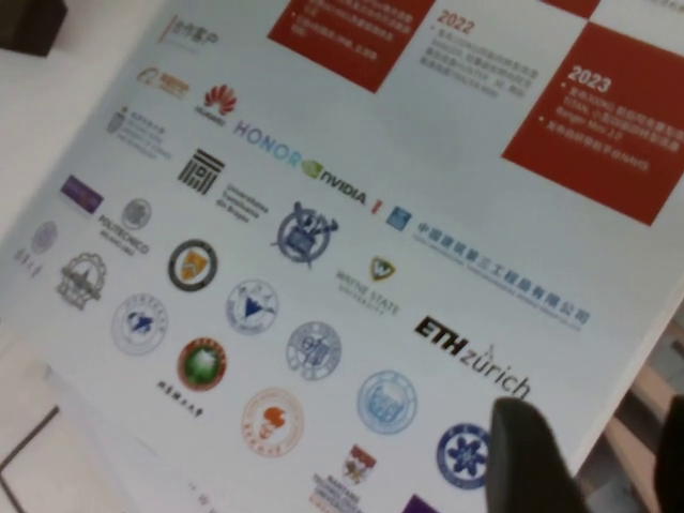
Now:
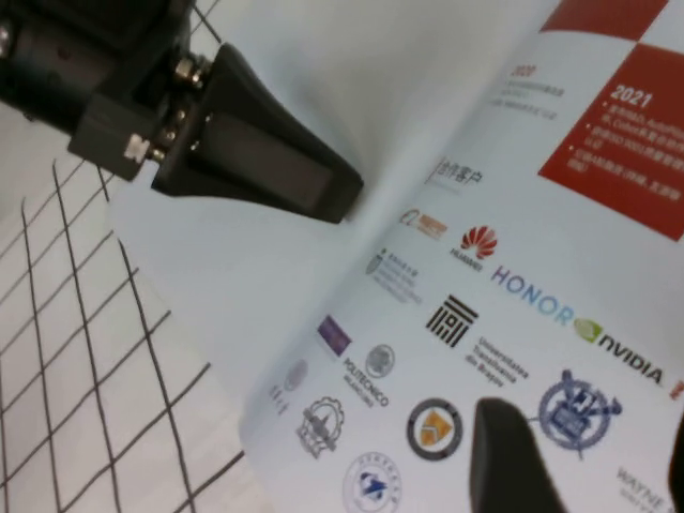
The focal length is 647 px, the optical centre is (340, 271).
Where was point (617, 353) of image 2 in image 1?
[333, 185]
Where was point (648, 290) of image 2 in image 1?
[355, 134]
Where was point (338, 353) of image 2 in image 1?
[91, 211]
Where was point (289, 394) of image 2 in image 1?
[40, 256]
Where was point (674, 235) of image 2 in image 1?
[373, 88]
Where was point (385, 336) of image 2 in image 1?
[139, 191]
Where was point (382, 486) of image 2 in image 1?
[150, 321]
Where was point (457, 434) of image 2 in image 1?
[213, 266]
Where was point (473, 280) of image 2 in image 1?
[218, 134]
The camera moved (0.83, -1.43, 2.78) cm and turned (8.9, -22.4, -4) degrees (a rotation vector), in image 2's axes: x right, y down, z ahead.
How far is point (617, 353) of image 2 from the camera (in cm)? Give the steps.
Match in image 1: (333, 185)
Lens distortion: small
With the camera's turn undone = (333, 185) rotated by (-8.9, 22.4, 4) degrees = (601, 294)
Disparity in y = 294 − 353 = -59 px
Pixels from centre = 294 − 271 = 23 px
Depth = (focal length × move down − pixels from centre × move ahead) ÷ disparity = (647 × (-1.43) − 23 × 2.78) ÷ (-59) = (-925.21 − 63.94) ÷ (-59) = -989.15 ÷ (-59) = 16.8 cm
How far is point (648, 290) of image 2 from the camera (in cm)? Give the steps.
Match in image 1: (355, 134)
Lens distortion: small
With the camera's turn undone = (355, 134) rotated by (-8.9, 22.4, 4) degrees = (628, 241)
Disparity in y = 241 − 290 = -49 px
Pixels from centre = 241 − 271 = -30 px
Depth = (focal length × move down − pixels from centre × move ahead) ÷ disparity = (647 × (-1.43) − (-30) × 2.78) ÷ (-49) = (-925.21 − (-83.4)) ÷ (-49) = -841.81 ÷ (-49) = 17.2 cm
